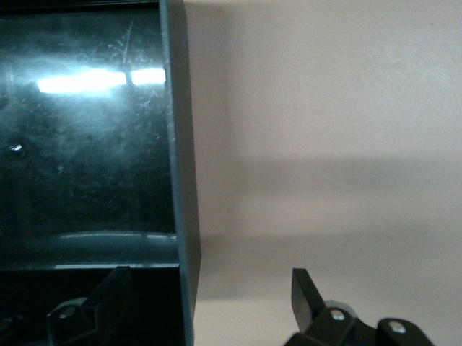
For alignment with the black box near (87, 143), how much vertical motion in the tool frame does the gripper need? [cm] Return JSON. Use signs: + is up.

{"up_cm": 7.7}

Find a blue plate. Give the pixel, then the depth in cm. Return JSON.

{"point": null, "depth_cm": null}

